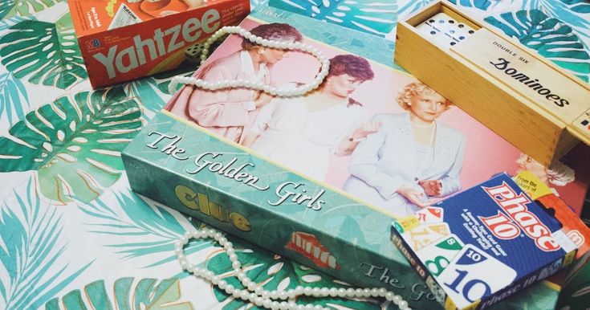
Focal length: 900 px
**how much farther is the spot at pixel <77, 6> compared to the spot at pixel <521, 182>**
13.9cm.

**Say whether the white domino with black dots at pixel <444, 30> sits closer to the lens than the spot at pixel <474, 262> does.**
Nope.

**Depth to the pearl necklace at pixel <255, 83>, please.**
80.0cm.

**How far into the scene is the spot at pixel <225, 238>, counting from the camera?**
74.9cm.

